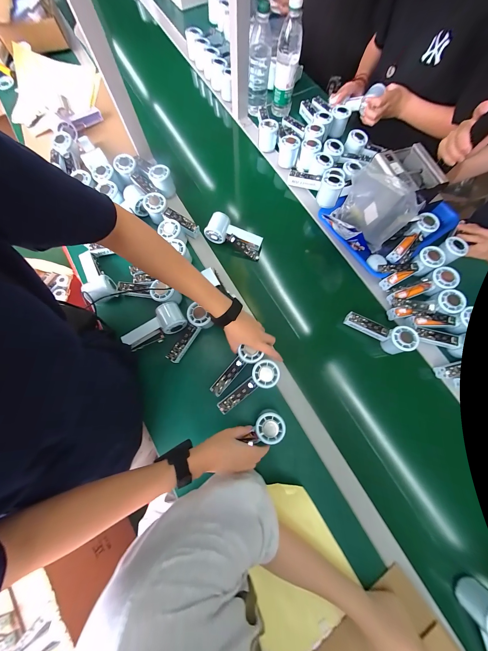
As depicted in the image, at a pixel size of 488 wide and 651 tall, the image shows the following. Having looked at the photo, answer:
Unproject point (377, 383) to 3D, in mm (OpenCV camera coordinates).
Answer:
(1150, 498, 1855)

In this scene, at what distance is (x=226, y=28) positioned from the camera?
79.7 cm

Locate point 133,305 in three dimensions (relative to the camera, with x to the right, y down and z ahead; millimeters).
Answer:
(-284, -53, 557)

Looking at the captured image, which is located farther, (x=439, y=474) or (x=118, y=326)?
(x=439, y=474)

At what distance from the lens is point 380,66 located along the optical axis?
0.760 metres

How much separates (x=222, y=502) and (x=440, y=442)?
5.850ft

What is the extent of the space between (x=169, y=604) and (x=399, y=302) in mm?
625

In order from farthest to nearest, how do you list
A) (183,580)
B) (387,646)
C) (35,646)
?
(35,646)
(387,646)
(183,580)

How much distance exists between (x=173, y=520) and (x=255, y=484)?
0.174 metres

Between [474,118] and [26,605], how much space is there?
177.8 cm

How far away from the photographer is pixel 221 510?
314mm

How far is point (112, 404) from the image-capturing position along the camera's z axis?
36.4cm

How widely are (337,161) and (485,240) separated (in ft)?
1.438

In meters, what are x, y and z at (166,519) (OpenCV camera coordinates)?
(-0.098, 0.247, 0.275)

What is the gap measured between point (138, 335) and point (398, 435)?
1881 millimetres

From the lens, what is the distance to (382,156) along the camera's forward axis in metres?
0.486

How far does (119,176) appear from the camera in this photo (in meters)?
0.590

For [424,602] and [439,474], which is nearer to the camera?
[424,602]

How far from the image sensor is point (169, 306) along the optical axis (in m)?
0.503

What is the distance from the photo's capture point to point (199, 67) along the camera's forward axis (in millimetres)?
744

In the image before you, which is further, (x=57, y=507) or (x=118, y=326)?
(x=118, y=326)

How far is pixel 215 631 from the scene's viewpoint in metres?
0.211

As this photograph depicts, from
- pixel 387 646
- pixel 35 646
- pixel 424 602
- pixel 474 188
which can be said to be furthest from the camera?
pixel 474 188
